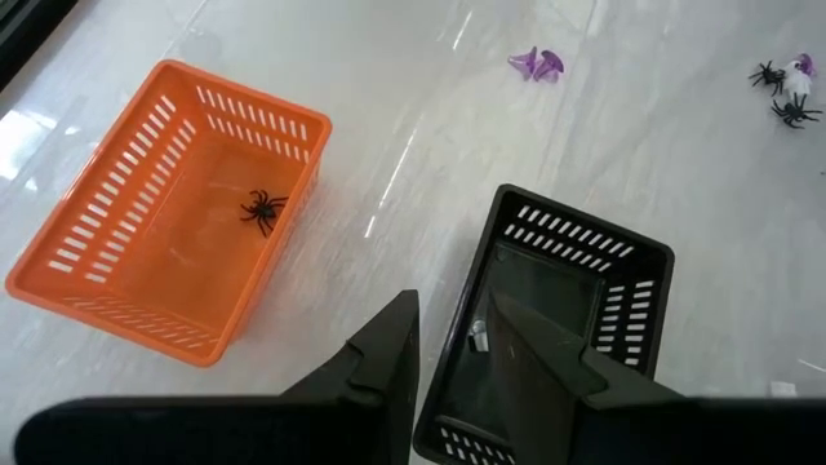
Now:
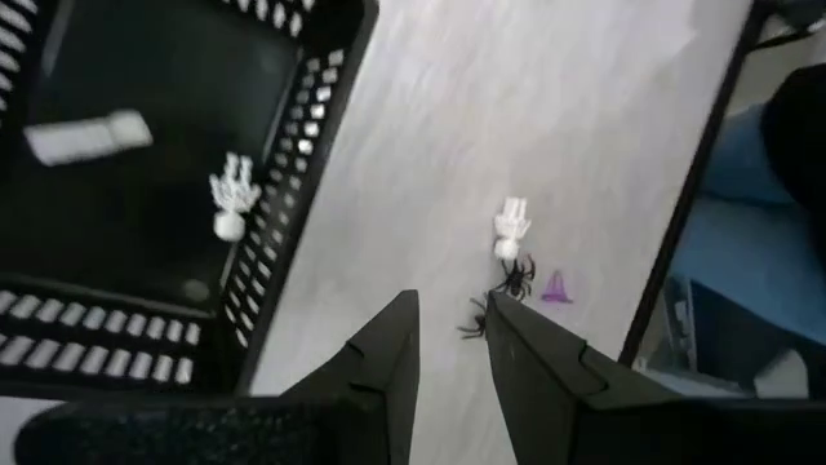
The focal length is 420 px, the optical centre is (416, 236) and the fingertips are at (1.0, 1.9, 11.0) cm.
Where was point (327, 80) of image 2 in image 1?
[640, 297]
